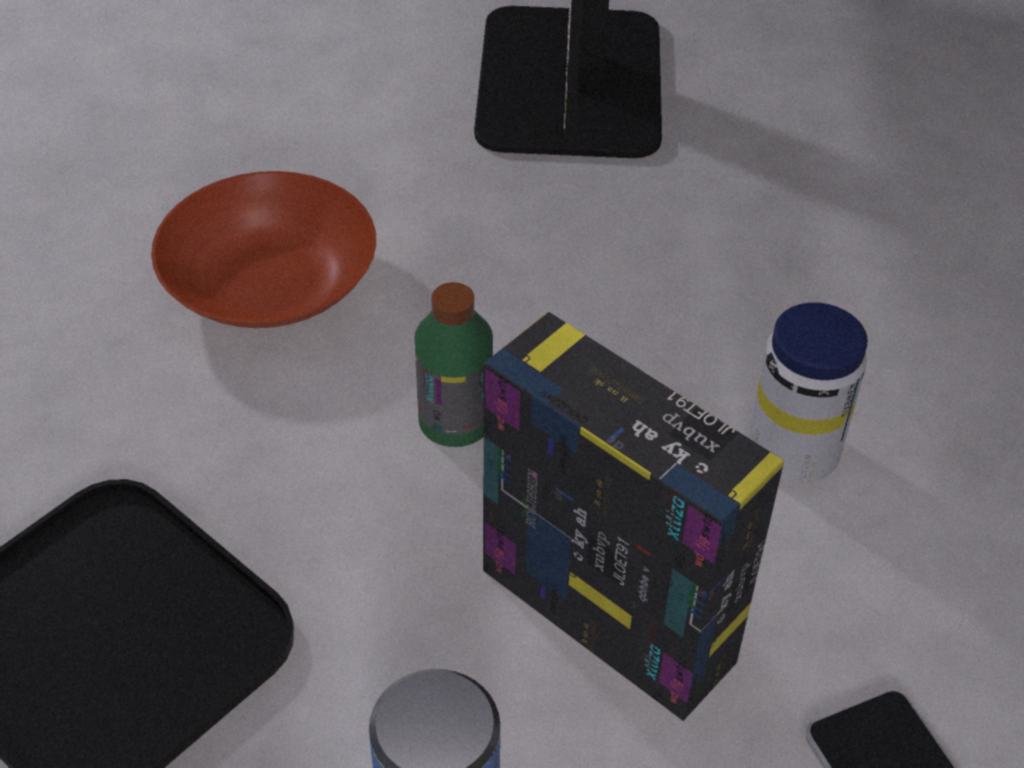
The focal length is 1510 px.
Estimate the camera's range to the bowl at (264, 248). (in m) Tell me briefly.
1.26 m, roughly.
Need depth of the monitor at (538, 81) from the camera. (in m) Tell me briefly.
1.41 m, roughly.
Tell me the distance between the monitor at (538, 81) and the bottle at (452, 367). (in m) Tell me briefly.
Roughly 0.45 m.
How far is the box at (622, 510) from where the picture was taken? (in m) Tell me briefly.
Looks like 0.88 m.
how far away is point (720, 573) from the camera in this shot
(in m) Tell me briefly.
About 0.86 m from the camera.
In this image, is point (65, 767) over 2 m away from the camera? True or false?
false
